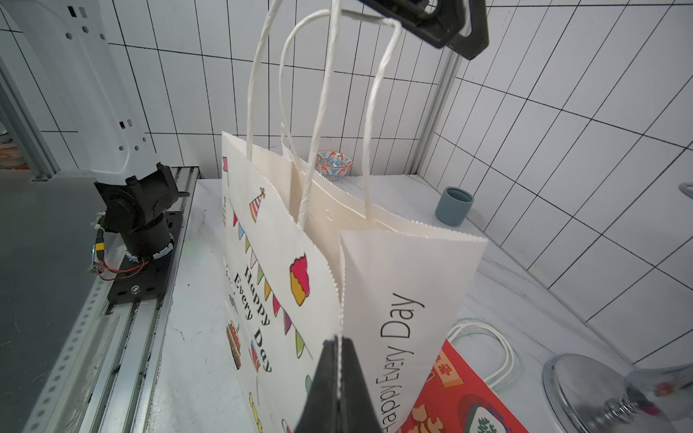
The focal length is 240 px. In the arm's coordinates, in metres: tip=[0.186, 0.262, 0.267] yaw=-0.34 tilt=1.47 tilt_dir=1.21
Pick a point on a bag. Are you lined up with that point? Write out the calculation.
Bag: at (386, 296)
Where the gripper would land if lowered straight down: below the image
Gap right in the image ≈ 0.024 m
Gap up in the image ≈ 0.030 m
Image right, in the arm's axes = (cos(yaw), sin(yaw)) = (cos(-0.34), sin(-0.34)) = (0.943, -0.333)
Image up, in the arm's axes = (-sin(yaw), cos(yaw)) = (0.333, 0.943)
Move = gap right · image right + gap up · image up = 0.024 · (0.943, -0.333) + 0.030 · (0.333, 0.943) = (0.033, 0.020) m
Target = tip + move = (0.186, 0.262) + (0.033, 0.020) = (0.219, 0.282) m
Length of the move = √(0.033² + 0.020²) = 0.039 m
Lined up (within 0.02 m)? 0.039 ≥ 0.02, so no
